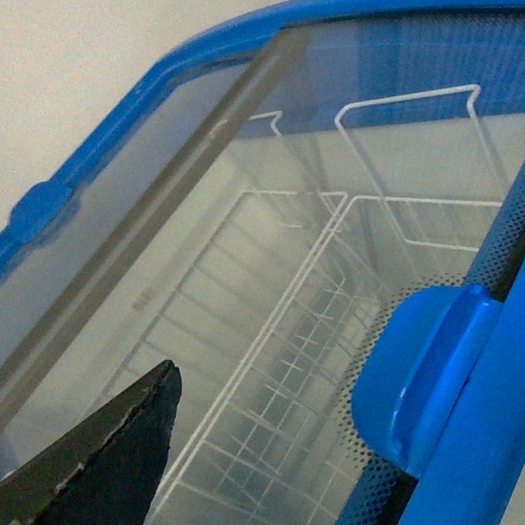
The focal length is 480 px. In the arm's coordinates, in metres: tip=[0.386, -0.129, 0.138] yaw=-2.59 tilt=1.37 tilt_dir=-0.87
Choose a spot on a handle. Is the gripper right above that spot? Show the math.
Handle: pixel (425, 370)
Where the gripper would land: (496, 494)
Error right in the picture ≈ -0.012 m
Error up in the picture ≈ 0.042 m
Picture right, in the arm's axes = (cos(yaw), sin(yaw)) = (cos(-2.59), sin(-2.59)) = (-0.852, -0.524)
Picture up, in the arm's axes = (-sin(yaw), cos(yaw)) = (0.524, -0.852)
Move = error right * picture right + error up * picture up = -0.012 * (-0.852, -0.524) + 0.042 * (0.524, -0.852) = (0.032, -0.029) m
New position = tip + move = (0.386, -0.129) + (0.032, -0.029) = (0.418, -0.158) m
Distance to move = sqrt(0.032^2 + (-0.029)^2) = 0.043 m
Lined up (within 0.02 m)? 0.043 >= 0.02, so no
